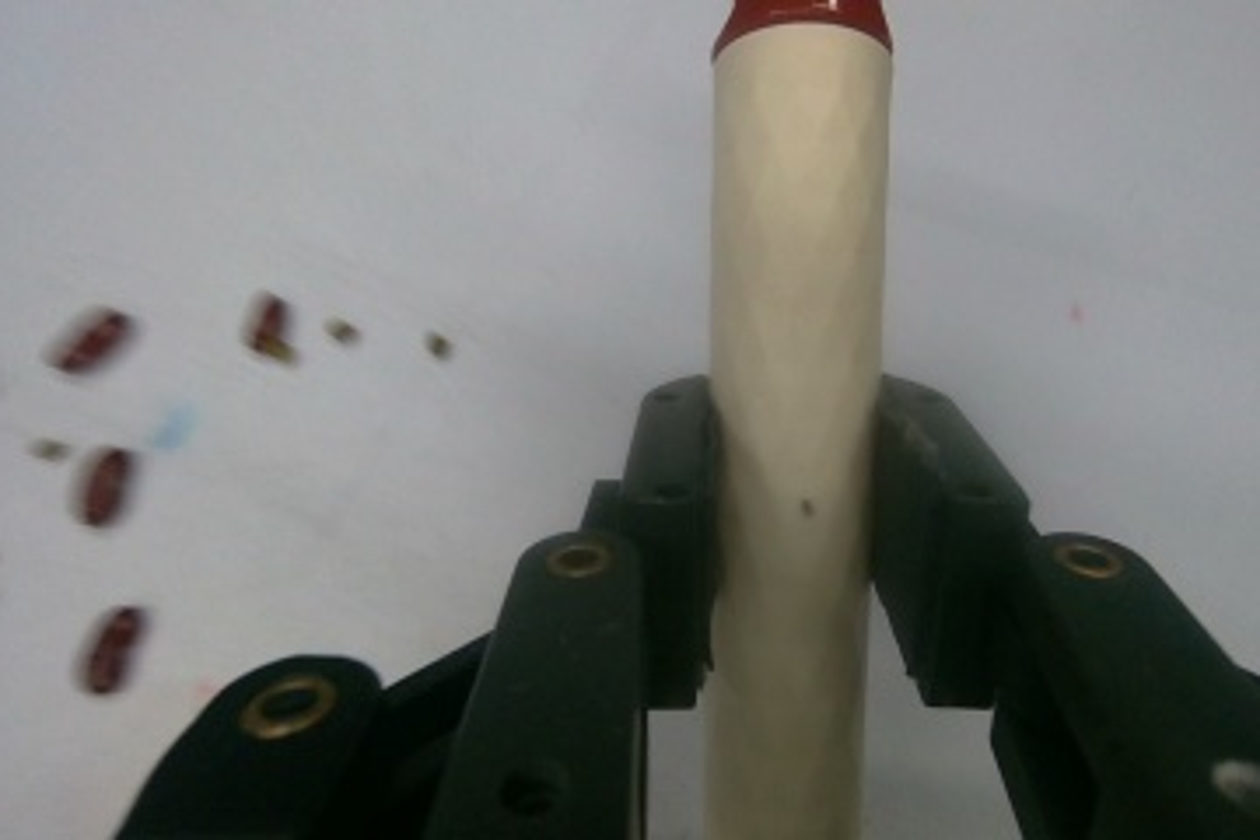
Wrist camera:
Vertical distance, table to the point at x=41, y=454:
0.0 in
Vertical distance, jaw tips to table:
1.9 in
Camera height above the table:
6.1 in
